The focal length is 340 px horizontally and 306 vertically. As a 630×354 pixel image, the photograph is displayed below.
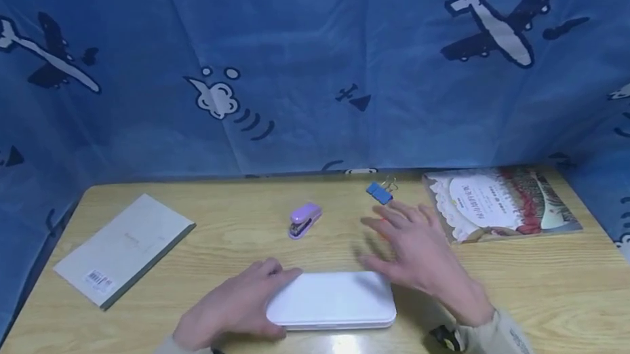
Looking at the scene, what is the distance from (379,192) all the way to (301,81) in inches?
11.41

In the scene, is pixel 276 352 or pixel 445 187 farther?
pixel 445 187

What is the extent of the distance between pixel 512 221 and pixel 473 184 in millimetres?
102

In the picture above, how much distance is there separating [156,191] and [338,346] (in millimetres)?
482

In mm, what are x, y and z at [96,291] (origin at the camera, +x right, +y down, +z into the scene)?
(-360, 210, 549)

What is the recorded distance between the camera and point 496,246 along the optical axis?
59.2cm

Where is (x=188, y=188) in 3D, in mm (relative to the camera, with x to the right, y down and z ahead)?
(-266, 26, 710)

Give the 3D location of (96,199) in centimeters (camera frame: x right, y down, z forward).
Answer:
(-44.9, 5.1, 68.9)

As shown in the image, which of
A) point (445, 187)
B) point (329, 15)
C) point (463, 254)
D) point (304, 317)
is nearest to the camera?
point (329, 15)

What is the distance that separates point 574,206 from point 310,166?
19.38 inches

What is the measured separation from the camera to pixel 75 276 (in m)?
0.567

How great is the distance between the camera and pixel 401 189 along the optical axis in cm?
69.0

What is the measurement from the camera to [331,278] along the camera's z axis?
520 millimetres

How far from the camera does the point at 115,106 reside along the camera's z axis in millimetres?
551

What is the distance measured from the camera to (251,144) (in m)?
0.623

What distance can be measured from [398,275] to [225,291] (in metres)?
0.226

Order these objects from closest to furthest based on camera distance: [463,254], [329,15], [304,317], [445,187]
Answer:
1. [329,15]
2. [304,317]
3. [463,254]
4. [445,187]

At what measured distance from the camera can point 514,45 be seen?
1.503 ft

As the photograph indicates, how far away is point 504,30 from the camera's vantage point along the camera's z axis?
17.62 inches

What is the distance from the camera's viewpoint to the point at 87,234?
0.632 meters

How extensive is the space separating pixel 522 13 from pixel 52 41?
616 millimetres

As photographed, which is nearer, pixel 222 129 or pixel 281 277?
pixel 281 277
